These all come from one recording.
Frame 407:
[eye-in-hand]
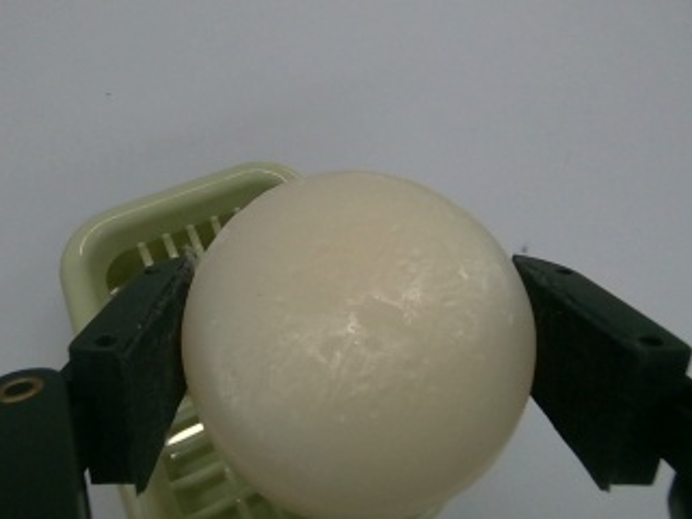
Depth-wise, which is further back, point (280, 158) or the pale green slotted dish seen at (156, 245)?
point (280, 158)
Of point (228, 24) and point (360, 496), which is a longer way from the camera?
point (228, 24)
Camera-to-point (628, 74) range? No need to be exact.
258 millimeters
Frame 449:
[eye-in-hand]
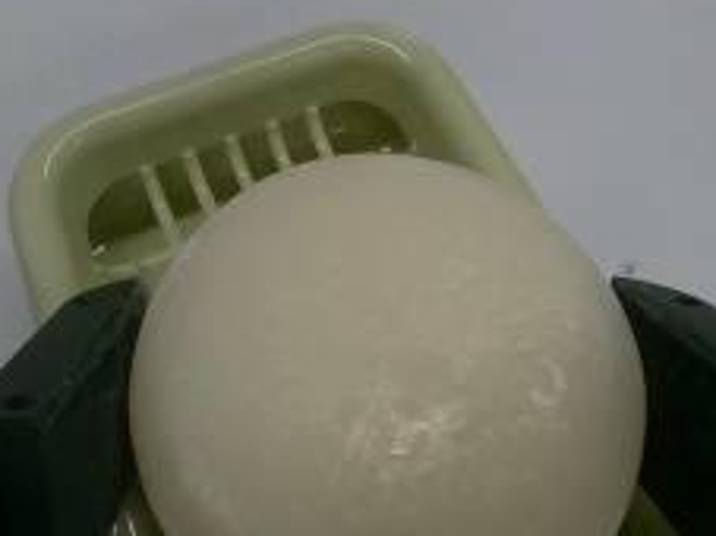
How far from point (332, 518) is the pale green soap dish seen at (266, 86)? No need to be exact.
87 millimeters
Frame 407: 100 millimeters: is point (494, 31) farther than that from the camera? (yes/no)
yes
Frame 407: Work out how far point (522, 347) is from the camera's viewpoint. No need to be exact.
81 millimeters
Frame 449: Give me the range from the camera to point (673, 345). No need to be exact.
84 millimeters
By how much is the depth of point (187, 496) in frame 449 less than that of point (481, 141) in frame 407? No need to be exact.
153 millimeters
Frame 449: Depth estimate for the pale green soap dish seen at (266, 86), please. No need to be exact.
129 millimeters
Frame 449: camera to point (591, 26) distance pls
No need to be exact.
180 millimeters
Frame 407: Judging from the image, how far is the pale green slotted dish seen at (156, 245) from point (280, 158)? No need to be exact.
71 millimeters
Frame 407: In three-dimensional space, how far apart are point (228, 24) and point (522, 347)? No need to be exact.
225 millimeters
